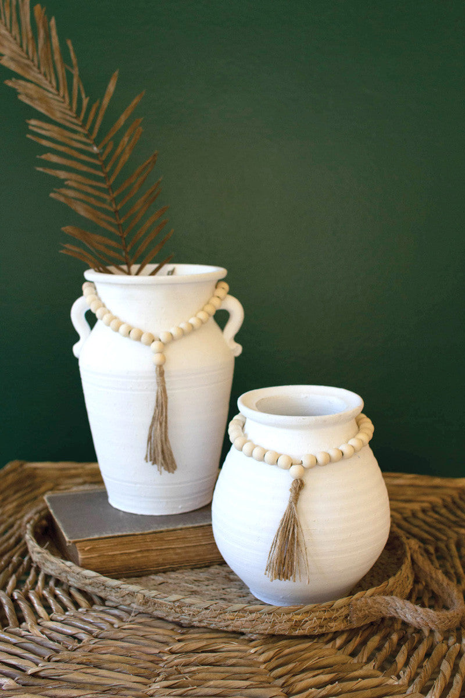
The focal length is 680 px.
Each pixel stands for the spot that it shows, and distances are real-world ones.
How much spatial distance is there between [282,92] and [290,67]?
0.16 feet

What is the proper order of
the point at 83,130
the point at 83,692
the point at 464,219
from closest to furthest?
the point at 83,692 → the point at 83,130 → the point at 464,219

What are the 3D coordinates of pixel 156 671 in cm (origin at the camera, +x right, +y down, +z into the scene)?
(-8, 34, 71)

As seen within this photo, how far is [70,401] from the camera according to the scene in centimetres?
147

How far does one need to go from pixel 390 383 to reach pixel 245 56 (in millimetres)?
723

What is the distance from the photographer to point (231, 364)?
103 centimetres

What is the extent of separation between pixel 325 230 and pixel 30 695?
1001 mm

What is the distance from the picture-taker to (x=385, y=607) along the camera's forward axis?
30.8 inches

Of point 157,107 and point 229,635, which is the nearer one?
point 229,635

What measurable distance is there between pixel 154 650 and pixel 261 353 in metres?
0.79

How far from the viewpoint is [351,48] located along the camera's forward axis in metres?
1.32

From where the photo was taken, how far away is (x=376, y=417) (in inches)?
57.7

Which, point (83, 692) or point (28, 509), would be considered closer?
point (83, 692)

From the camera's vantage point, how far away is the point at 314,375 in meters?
1.46

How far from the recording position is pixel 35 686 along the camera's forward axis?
70cm

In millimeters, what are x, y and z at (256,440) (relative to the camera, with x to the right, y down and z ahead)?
(27, 106, 791)

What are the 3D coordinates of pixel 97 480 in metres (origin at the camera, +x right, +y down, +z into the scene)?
(-0.25, 0.24, 1.26)

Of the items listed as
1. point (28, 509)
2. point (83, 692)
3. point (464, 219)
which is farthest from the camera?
point (464, 219)

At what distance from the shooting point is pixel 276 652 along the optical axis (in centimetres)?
74

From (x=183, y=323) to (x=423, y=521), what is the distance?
52 cm

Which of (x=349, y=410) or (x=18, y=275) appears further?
(x=18, y=275)

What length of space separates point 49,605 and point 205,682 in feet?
0.93

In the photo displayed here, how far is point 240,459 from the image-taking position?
803 mm
